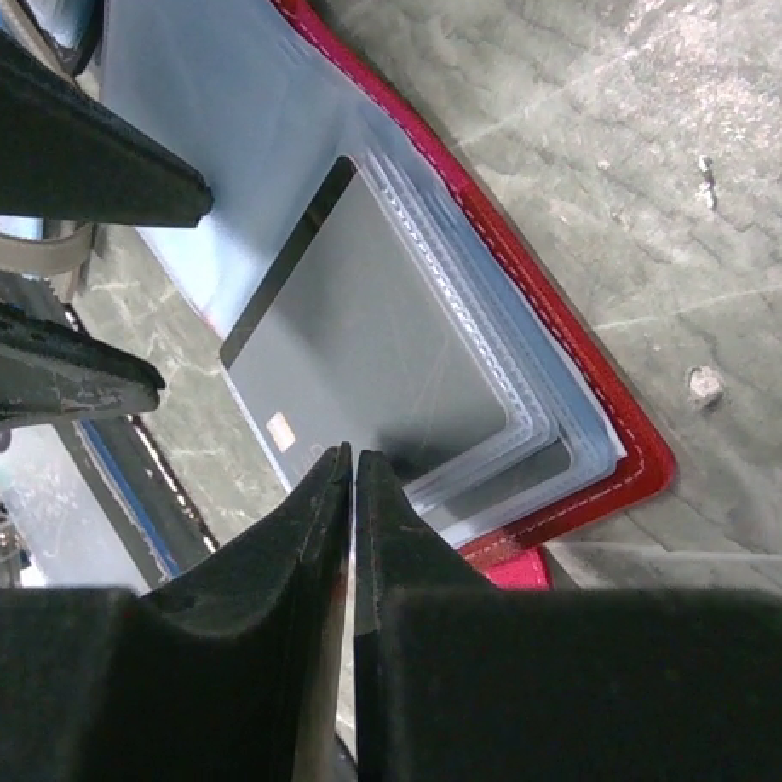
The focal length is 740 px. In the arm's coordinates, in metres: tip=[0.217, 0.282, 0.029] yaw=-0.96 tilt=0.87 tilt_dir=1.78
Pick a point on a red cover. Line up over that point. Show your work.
Red cover: pixel (643, 474)
Going straight down, the gripper lands at: (423, 423)
Offset right in the picture ≈ 0.051 m
Offset up in the picture ≈ 0.018 m (measured parallel to the ground, though from here the point appears below the landing spot)
Picture right, in the arm's axes = (cos(yaw), sin(yaw)) = (cos(-0.96), sin(-0.96)) = (0.574, -0.819)
Picture up, in the arm's axes = (-sin(yaw), cos(yaw)) = (0.819, 0.574)
Move = offset right × picture right + offset up × picture up = 0.051 × (0.574, -0.819) + 0.018 × (0.819, 0.574) = (0.044, -0.031) m
New position = tip + move = (0.217, 0.282) + (0.044, -0.031) = (0.261, 0.251) m
Distance to move = √(0.044² + (-0.031)²) = 0.054 m
Lined up to begin with (within 0.02 m)? 0.054 ≥ 0.02, so no
